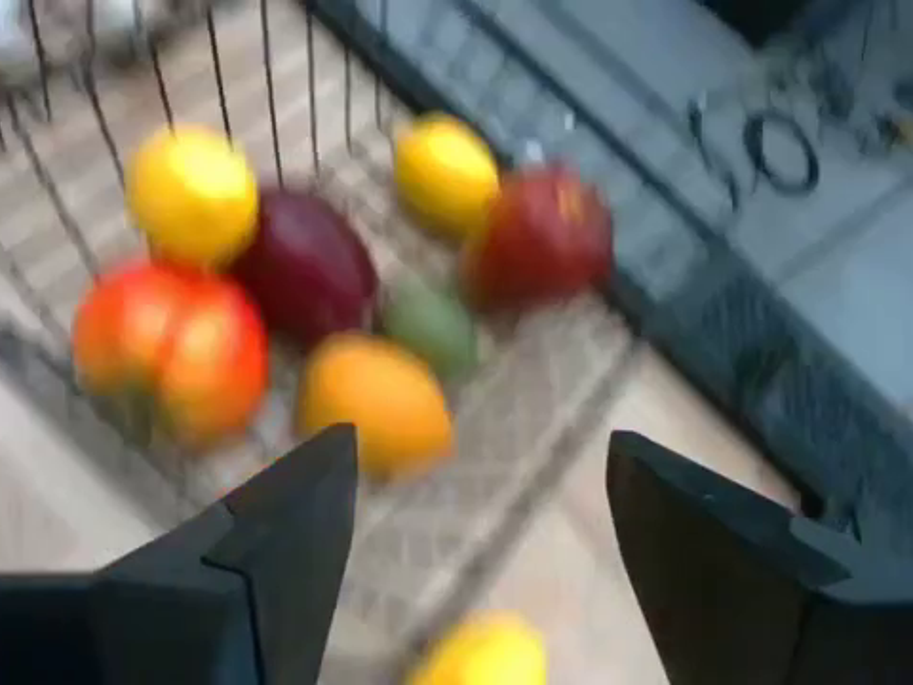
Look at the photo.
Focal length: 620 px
What does the yellow lemon near [193, 189] measure across?
a: 2.3 cm
b: 4.7 cm
c: 19.3 cm
d: 9.5 cm
b
